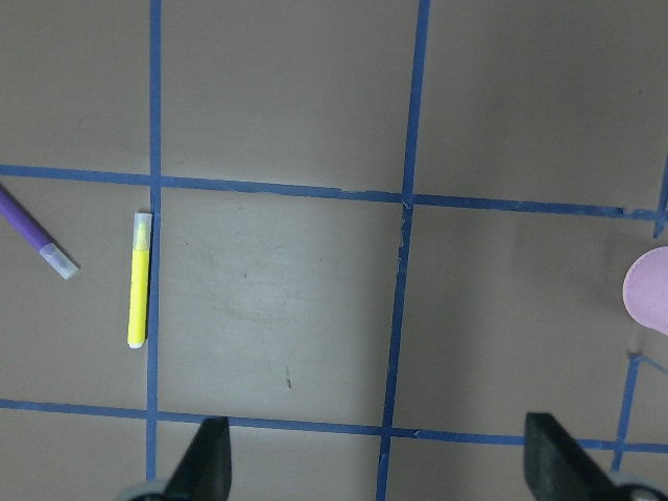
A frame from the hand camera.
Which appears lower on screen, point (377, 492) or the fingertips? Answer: point (377, 492)
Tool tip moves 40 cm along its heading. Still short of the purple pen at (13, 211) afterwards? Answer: no
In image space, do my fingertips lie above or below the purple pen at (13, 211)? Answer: below
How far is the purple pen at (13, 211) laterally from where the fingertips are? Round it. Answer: 32 cm to the left
